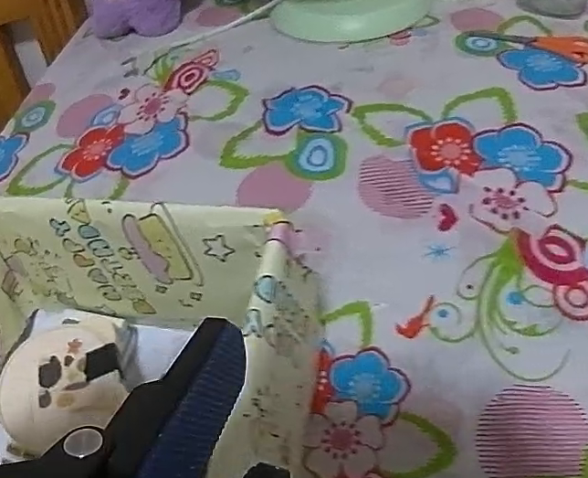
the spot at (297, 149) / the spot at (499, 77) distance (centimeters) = 19
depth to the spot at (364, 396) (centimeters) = 27
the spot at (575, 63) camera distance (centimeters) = 44
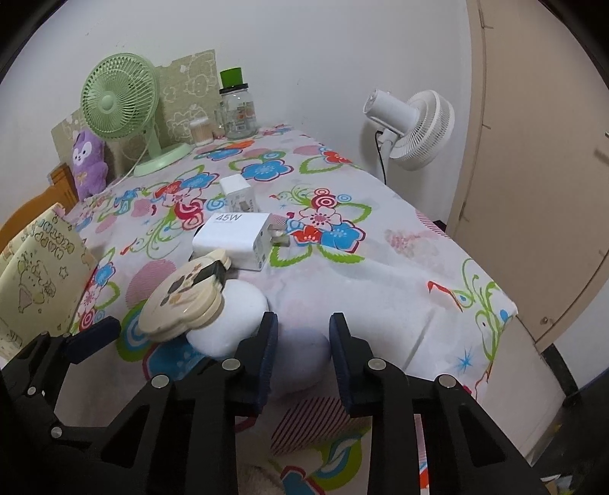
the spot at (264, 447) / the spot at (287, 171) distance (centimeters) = 31
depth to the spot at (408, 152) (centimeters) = 56
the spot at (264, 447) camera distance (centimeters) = 9
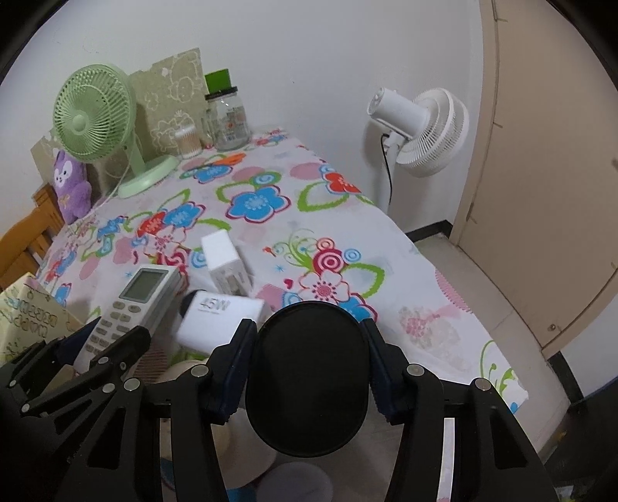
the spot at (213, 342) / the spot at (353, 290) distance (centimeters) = 11
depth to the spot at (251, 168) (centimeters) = 36
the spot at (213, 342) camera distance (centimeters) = 14
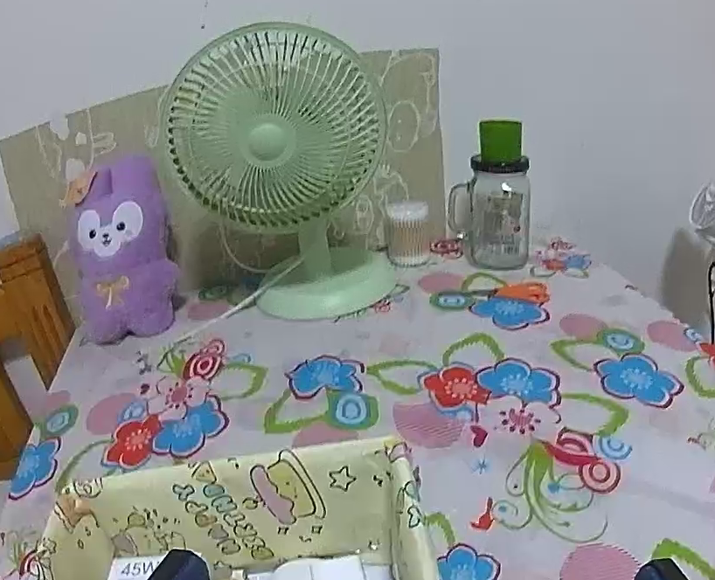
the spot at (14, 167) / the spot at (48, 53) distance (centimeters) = 15
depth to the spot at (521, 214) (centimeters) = 64
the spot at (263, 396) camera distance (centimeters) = 48
